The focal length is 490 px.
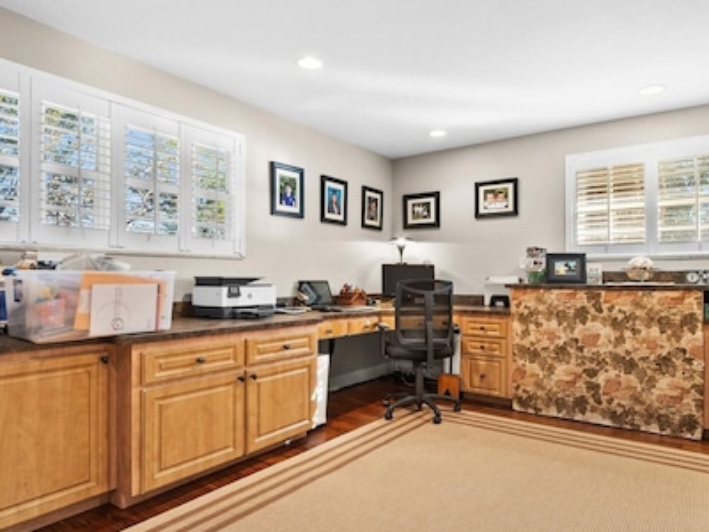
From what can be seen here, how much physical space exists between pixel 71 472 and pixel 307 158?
10.4 feet

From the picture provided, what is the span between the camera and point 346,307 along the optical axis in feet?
14.7

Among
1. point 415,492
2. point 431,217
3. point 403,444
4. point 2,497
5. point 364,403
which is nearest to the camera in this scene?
point 2,497

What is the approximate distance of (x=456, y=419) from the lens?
3.81m

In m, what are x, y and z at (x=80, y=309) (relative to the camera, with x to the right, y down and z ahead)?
(-1.26, 0.21, 2.35)

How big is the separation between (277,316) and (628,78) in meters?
2.98

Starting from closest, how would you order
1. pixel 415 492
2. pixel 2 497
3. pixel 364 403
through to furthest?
1. pixel 2 497
2. pixel 415 492
3. pixel 364 403

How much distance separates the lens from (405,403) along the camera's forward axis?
392 cm

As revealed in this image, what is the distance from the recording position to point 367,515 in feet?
7.46

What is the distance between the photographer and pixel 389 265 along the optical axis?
5.34 m

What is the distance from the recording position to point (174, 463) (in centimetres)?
256

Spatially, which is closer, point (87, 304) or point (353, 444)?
point (87, 304)

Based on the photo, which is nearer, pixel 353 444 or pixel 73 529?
pixel 73 529

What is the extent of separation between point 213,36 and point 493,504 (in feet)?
9.94

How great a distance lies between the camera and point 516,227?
484 centimetres

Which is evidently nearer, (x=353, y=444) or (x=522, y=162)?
(x=353, y=444)

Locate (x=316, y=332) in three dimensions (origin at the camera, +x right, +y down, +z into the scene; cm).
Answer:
(-26, 47, 344)

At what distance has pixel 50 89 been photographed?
295 cm

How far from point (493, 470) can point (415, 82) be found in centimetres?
269

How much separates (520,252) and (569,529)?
308 centimetres

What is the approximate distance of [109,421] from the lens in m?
2.46

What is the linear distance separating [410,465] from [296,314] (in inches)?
50.6

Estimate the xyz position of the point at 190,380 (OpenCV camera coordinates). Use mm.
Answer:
(-863, 614, 2649)
